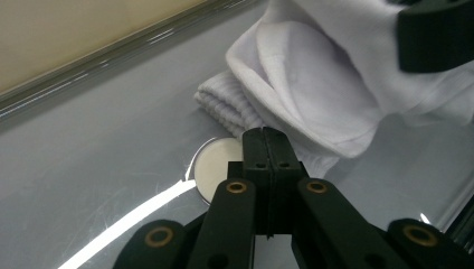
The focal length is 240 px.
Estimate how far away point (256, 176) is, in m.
0.067
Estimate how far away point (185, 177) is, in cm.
12.2
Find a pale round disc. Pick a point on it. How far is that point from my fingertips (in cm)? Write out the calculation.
Where the fingertips would meet: at (258, 150), depth ≈ 11.4 cm
Pale round disc: at (221, 152), depth ≈ 12.3 cm
Forward = object depth − fingertip depth = 12.3 − 11.4 = 0.9 cm
Right of the fingertips ≈ -1.7 cm
Down from the fingertips ≈ 0.2 cm
Distance = √(forward² + right² + down²) = √(0.9² + (-1.7)² + 0.2²) = 1.9 cm
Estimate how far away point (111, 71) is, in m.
0.141
